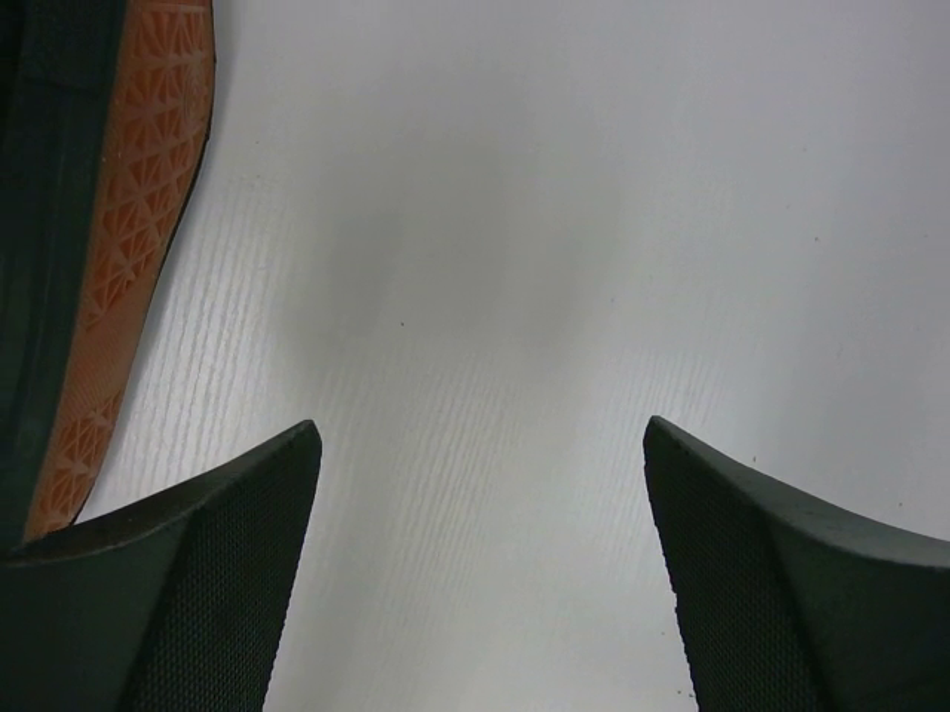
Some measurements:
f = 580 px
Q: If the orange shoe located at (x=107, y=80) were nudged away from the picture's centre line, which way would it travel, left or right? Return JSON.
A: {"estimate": "left"}
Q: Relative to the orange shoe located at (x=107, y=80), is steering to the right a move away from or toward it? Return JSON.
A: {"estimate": "away from"}
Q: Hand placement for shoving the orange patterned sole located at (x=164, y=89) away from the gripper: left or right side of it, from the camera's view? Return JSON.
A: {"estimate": "right"}
